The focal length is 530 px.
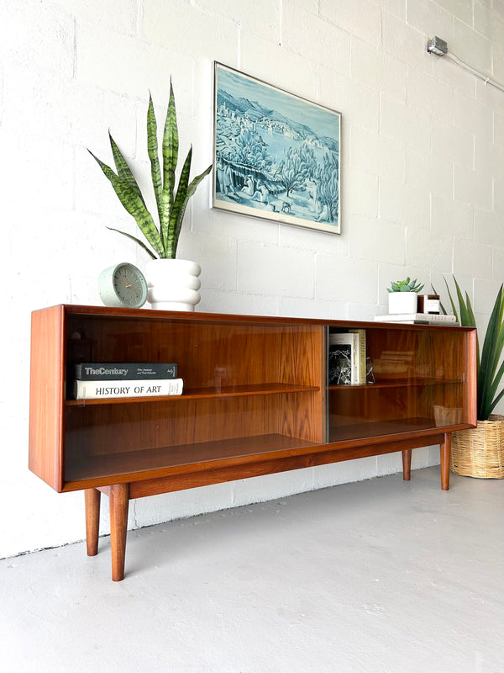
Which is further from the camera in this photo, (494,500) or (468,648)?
(494,500)

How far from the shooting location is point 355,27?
2684 mm

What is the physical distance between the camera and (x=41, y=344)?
1568 mm

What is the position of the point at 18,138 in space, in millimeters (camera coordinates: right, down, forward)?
(-761, -646, 1724)

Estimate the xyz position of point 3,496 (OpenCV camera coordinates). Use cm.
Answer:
(-80, 52, 170)

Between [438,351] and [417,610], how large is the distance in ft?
4.42

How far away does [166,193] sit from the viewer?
68.4 inches

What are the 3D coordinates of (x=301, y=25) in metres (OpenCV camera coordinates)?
(0.23, -1.44, 2.45)

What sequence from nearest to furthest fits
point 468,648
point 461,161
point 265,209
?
point 468,648 < point 265,209 < point 461,161

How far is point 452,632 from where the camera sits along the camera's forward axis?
4.17 ft

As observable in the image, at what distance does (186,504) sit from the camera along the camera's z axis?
2086 millimetres

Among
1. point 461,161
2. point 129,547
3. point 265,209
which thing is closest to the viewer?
point 129,547

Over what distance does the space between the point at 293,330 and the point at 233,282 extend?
0.37m

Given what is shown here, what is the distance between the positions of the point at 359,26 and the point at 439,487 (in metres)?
2.34

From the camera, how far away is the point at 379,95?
2.80 m

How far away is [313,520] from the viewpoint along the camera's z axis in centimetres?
207

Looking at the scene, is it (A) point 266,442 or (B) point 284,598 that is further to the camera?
(A) point 266,442

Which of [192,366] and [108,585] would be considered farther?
[192,366]

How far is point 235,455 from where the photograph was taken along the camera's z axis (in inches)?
69.6

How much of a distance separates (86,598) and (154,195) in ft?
4.30

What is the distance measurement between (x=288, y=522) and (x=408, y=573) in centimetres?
56

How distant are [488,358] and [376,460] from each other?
797 mm

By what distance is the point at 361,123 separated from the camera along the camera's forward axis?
8.91 ft
